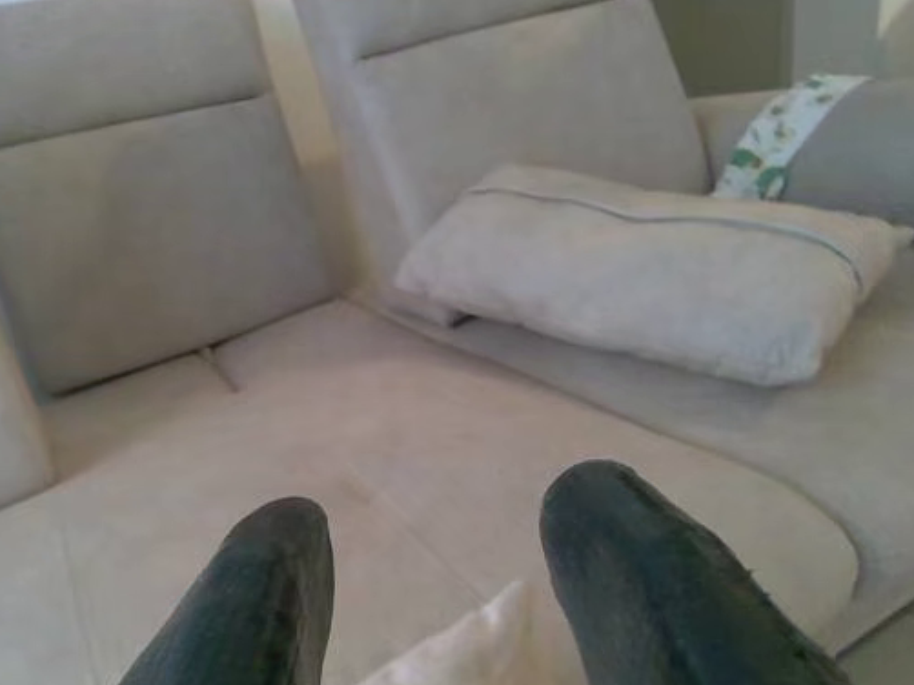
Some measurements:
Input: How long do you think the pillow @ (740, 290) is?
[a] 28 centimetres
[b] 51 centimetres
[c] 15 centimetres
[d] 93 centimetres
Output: [b]
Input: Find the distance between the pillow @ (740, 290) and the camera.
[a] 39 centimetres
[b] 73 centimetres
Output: [b]
